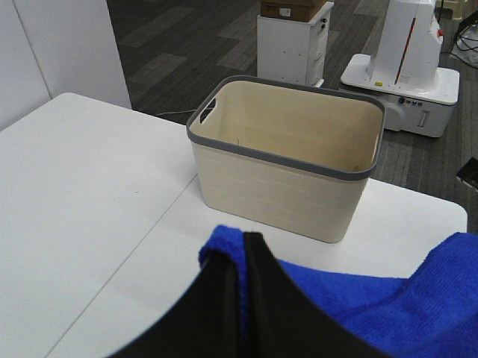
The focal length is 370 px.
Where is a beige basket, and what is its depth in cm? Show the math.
Location: (312, 173)
Edges: (188, 121), (368, 176)
Apparent span = sqrt((368 - 188)^2 + (176 - 121)^2) = 188 px
Real span ≈ 34.6 cm
Depth = focal length * real span / apparent span = 370 * 34.6 / 188 = 68.1 cm
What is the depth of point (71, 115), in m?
1.091
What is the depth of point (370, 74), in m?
2.267
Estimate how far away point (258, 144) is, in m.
0.931
